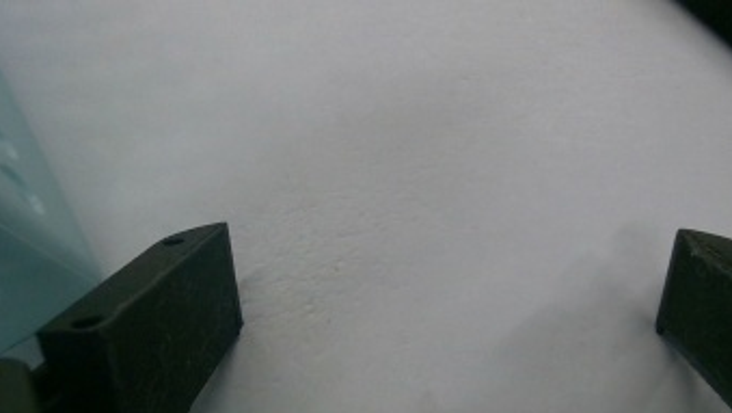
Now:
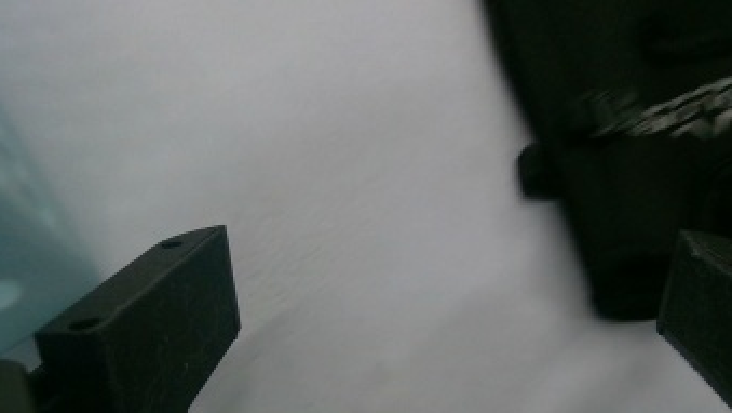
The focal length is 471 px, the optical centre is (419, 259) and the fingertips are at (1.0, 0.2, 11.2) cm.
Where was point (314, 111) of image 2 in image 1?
[353, 90]
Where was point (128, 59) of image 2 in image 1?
[149, 31]
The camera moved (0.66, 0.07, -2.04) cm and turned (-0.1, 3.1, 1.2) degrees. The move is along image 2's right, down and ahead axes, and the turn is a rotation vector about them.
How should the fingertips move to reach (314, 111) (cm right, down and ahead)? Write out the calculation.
In image 1: (353, 90)
Lens distortion: small
Without the rotation = (353, 90) rotated by (0.1, -3.1, -1.2) degrees = (323, 89)
Disparity in y = 89 - 111 = -22 px
Pixels from centre = 89 - 259 = -170 px
Depth = (focal length * move down - pixels from centre * move ahead) / disparity = (471 * 0.07 - (-170) * (-2.04)) / (-22) = (32.97 - 346.8) / (-22) = -313.83 / (-22) = 14.3 cm
Right of the camera = (x - centre x) * depth / focal length = (314 - 419) * 14.3 / 471 = -3.2 cm
Down from the camera = (y - centre y) * depth / focal length = (111 - 259) * 14.3 / 471 = -4.5 cm
From the fingertips = (right, down, depth) - fingertips = (-3.2, -4.5, 14.3) - (1.0, 0.2, 11.2) = (-4.2, -4.7, 3.1) cm
Between the fingers? no
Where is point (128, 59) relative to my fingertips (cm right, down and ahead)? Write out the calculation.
In image 1: (149, 31)
Lens distortion: small
Without the rotation = (149, 31) rotated by (0.1, -3.1, -1.2) degrees = (109, 28)
Disparity in y = 28 - 59 = -31 px
Pixels from centre = 28 - 259 = -231 px
Depth = (focal length * move down - pixels from centre * move ahead) / disparity = (471 * 0.07 - (-231) * (-2.04)) / (-31) = (32.97 - 471.24) / (-31) = -438.27 / (-31) = 14.1 cm
Right of the camera = (x - centre x) * depth / focal length = (128 - 419) * 14.1 / 471 = -8.7 cm
Down from the camera = (y - centre y) * depth / focal length = (59 - 259) * 14.1 / 471 = -6.0 cm
From the fingertips = (right, down, depth) - fingertips = (-8.7, -6.0, 14.1) - (1.0, 0.2, 11.2) = (-9.7, -6.2, 2.9) cm
Between the fingers? no
